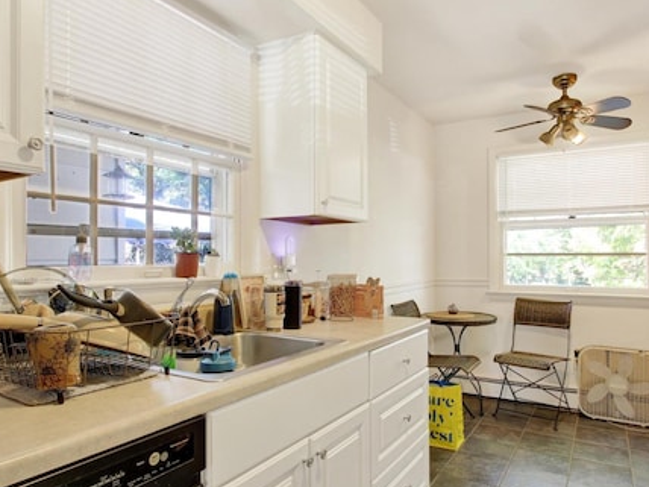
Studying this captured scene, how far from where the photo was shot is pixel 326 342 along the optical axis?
1710mm

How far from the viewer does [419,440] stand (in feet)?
7.23

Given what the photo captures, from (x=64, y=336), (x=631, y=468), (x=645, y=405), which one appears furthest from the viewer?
(x=645, y=405)

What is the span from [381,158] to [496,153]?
1.35m

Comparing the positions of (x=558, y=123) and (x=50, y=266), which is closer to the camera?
(x=50, y=266)

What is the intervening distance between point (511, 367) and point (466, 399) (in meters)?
0.49

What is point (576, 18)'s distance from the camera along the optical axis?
2528mm

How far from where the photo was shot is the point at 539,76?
10.8 ft

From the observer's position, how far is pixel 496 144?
416 centimetres

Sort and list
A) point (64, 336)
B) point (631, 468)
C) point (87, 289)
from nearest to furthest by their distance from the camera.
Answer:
point (64, 336) < point (87, 289) < point (631, 468)

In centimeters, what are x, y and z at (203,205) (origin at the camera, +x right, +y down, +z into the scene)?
(-55, -17, 218)

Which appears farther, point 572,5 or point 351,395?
point 572,5

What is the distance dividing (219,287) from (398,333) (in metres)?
0.80

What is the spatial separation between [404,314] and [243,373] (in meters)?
2.35

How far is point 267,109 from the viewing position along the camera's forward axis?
7.57 ft

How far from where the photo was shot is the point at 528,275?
4067 mm

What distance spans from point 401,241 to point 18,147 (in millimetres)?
2923

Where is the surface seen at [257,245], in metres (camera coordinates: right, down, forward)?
(-0.33, 0.01, 2.31)

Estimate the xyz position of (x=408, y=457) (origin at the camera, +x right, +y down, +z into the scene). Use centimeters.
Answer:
(38, 97, 208)

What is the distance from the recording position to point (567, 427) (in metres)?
3.38

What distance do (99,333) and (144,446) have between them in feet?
1.43

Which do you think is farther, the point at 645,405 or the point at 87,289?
the point at 645,405

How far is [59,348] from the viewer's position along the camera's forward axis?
1030mm
